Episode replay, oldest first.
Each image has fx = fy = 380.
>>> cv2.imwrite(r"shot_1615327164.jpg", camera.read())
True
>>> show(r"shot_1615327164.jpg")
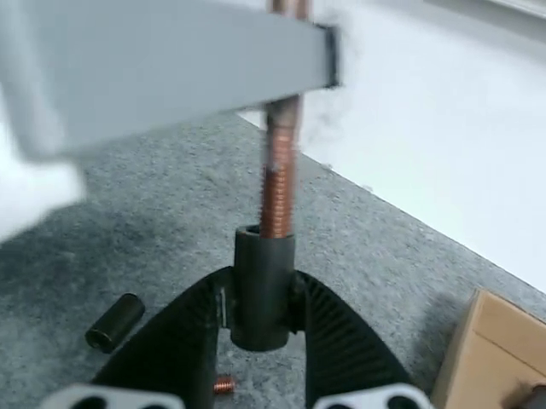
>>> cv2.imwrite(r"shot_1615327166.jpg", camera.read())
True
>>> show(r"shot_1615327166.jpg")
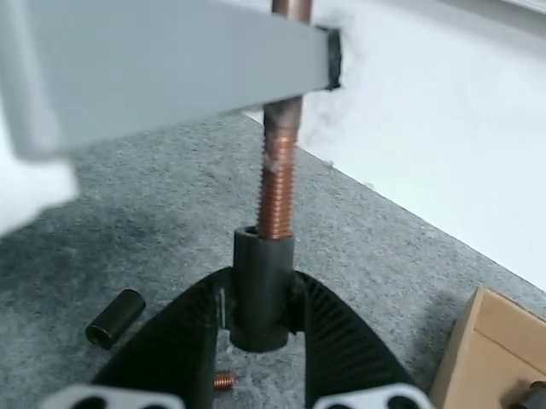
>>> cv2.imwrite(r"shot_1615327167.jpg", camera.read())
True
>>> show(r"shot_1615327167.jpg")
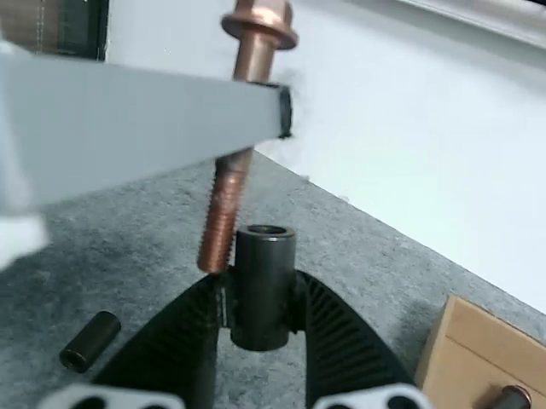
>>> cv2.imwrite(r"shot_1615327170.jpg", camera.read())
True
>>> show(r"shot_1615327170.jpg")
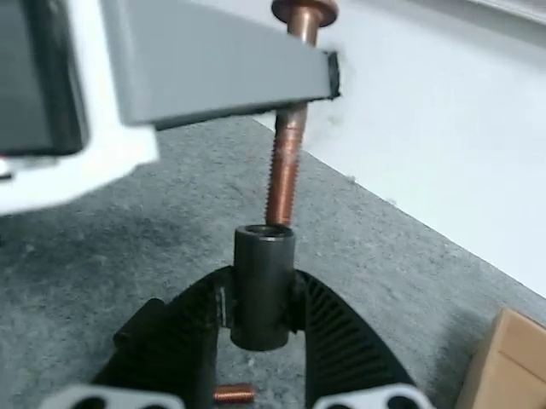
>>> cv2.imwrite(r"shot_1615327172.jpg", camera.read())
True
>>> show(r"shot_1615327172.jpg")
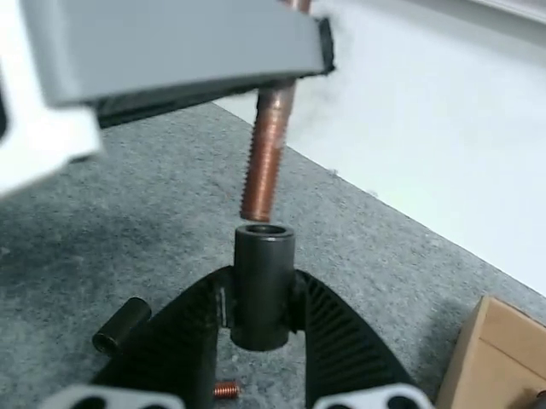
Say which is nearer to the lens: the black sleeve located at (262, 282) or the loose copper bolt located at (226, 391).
The black sleeve
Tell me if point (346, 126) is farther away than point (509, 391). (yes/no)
Yes
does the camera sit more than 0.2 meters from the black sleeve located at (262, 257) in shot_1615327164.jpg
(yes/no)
No
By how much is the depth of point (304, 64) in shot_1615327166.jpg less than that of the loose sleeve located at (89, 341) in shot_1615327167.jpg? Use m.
0.121 meters
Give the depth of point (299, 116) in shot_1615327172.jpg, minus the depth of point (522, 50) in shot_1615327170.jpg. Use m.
0.168 meters
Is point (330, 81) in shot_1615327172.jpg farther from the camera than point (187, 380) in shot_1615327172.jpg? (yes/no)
Yes
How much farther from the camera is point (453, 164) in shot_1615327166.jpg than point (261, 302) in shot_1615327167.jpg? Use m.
0.322 meters
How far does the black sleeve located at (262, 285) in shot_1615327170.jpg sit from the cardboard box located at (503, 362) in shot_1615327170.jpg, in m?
Approx. 0.292 meters
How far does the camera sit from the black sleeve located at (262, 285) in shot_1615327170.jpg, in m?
Approx. 0.118 meters
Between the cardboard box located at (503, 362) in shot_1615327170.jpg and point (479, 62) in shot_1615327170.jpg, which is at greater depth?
Point (479, 62) in shot_1615327170.jpg
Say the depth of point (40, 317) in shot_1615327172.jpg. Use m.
Approx. 0.234 meters
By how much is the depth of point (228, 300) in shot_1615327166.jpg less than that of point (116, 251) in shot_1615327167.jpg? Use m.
0.194 meters
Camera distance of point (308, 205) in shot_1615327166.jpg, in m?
Approx. 0.431 meters
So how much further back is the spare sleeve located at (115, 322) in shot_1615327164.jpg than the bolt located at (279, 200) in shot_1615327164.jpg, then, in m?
Approx. 0.109 meters
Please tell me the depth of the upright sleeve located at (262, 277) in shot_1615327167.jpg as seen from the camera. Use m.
Approx. 0.118 meters
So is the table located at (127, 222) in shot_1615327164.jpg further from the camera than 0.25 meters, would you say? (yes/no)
Yes
